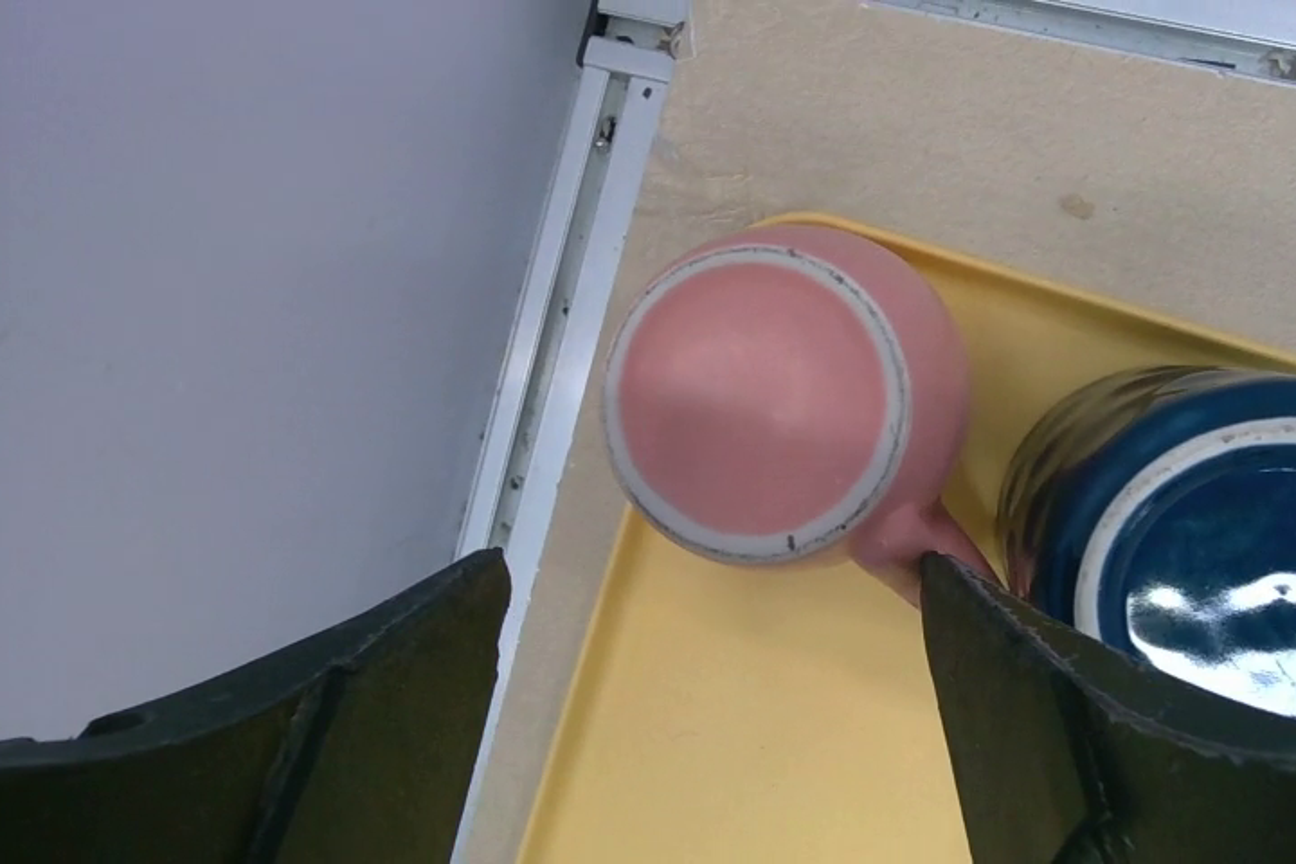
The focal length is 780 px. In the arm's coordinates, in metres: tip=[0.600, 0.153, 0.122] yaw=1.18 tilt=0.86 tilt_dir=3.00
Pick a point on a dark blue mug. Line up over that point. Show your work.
Dark blue mug: at (1295, 576)
Where the gripper would land: (714, 565)
Error right in the picture ≈ 0.103 m
Error up in the picture ≈ 0.000 m
Picture right, in the arm's axes = (cos(yaw), sin(yaw)) = (cos(1.18), sin(1.18)) = (0.381, 0.925)
Picture up, in the arm's axes = (-sin(yaw), cos(yaw)) = (-0.925, 0.381)
Move = error right * picture right + error up * picture up = 0.103 * (0.381, 0.925) + 0.000 * (-0.925, 0.381) = (0.039, 0.095) m
Goal = tip + move = (0.600, 0.153) + (0.039, 0.095) = (0.639, 0.248) m
Distance to move = sqrt(0.039^2 + 0.095^2) = 0.103 m
Lined up before the move (within 0.02 m)? 0.103 >= 0.02, so no
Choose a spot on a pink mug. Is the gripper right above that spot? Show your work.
Pink mug: at (764, 402)
Where the gripper would land: (714, 565)
Error right in the picture ≈ 0.012 m
Error up in the picture ≈ 0.031 m
Picture right, in the arm's axes = (cos(yaw), sin(yaw)) = (cos(1.18), sin(1.18)) = (0.381, 0.925)
Picture up, in the arm's axes = (-sin(yaw), cos(yaw)) = (-0.925, 0.381)
Move = error right * picture right + error up * picture up = 0.012 * (0.381, 0.925) + 0.031 * (-0.925, 0.381) = (-0.024, 0.023) m
Goal = tip + move = (0.600, 0.153) + (-0.024, 0.023) = (0.576, 0.176) m
Distance to move = sqrt((-0.024)^2 + 0.023^2) = 0.033 m
Lined up (within 0.02 m)? 0.033 >= 0.02, so no
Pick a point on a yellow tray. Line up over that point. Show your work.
Yellow tray: at (774, 722)
Where the gripper would land: (714, 565)
Error right in the picture ≈ -0.012 m (measured in the arm's xy plane; from this camera angle, the point appears right of the landing spot)
Error up in the picture ≈ -0.068 m
Picture right, in the arm's axes = (cos(yaw), sin(yaw)) = (cos(1.18), sin(1.18)) = (0.381, 0.925)
Picture up, in the arm's axes = (-sin(yaw), cos(yaw)) = (-0.925, 0.381)
Move = error right * picture right + error up * picture up = -0.012 * (0.381, 0.925) + (-0.068) * (-0.925, 0.381) = (0.058, -0.037) m
Goal = tip + move = (0.600, 0.153) + (0.058, -0.037) = (0.658, 0.116) m
Distance to move = sqrt(0.058^2 + (-0.037)^2) = 0.069 m
Lined up before the move (within 0.02 m)? 0.069 >= 0.02, so no
